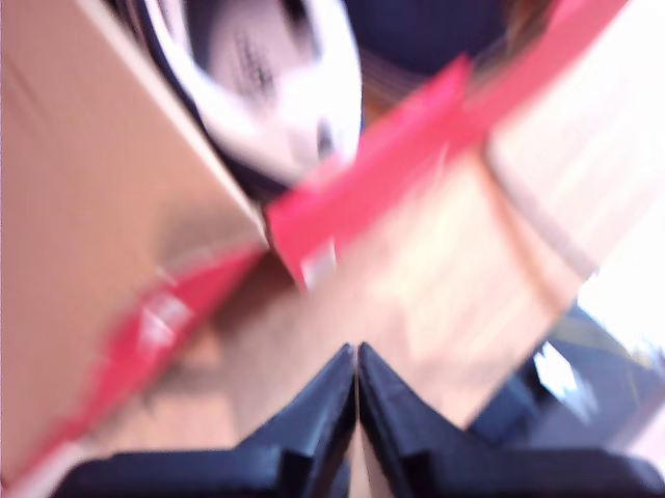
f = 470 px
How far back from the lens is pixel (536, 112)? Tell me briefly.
The picture puts pixel (536, 112) at a depth of 29.3 cm.

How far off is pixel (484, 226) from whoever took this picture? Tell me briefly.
Along the camera's viewing axis, pixel (484, 226) is 27.5 cm out.

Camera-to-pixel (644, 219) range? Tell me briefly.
Measured from the camera, pixel (644, 219) is 27.6 cm away.

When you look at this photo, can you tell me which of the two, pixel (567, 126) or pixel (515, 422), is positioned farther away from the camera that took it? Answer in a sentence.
From the camera's viewpoint, the farther of pixel (567, 126) and pixel (515, 422) is pixel (567, 126).

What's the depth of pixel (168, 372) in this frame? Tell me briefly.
The range from the camera to pixel (168, 372) is 25.6 cm.

